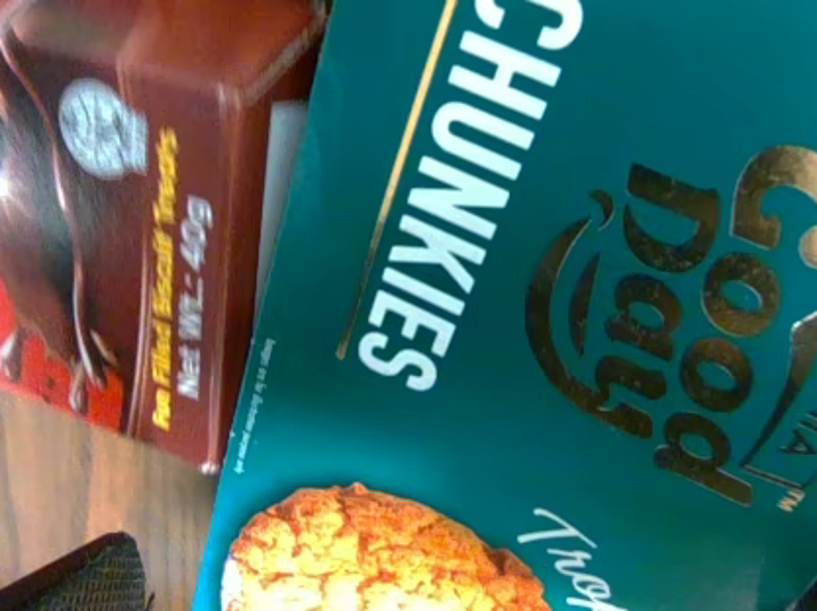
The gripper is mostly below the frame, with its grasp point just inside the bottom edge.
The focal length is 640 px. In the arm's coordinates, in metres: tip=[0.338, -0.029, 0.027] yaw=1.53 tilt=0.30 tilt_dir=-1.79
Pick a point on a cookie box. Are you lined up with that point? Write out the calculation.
Cookie box: pixel (606, 392)
Spot straight below the gripper: (439, 583)
Offset right in the picture: about 0.022 m
Offset up in the picture: about 0.037 m
Picture right, in the arm's axes = (cos(yaw), sin(yaw)) = (cos(1.53), sin(1.53)) = (0.041, 0.999)
Picture up, in the arm's axes = (-sin(yaw), cos(yaw)) = (-0.999, 0.041)
Move = offset right * picture right + offset up * picture up = 0.022 * (0.041, 0.999) + 0.037 * (-0.999, 0.041) = (-0.036, 0.023) m
Target = tip + move = (0.338, -0.029) + (-0.036, 0.023) = (0.302, -0.006) m
Distance to move = sqrt((-0.036)^2 + 0.023^2) = 0.043 m
Lined up (within 0.02 m)? 0.043 >= 0.02, so no
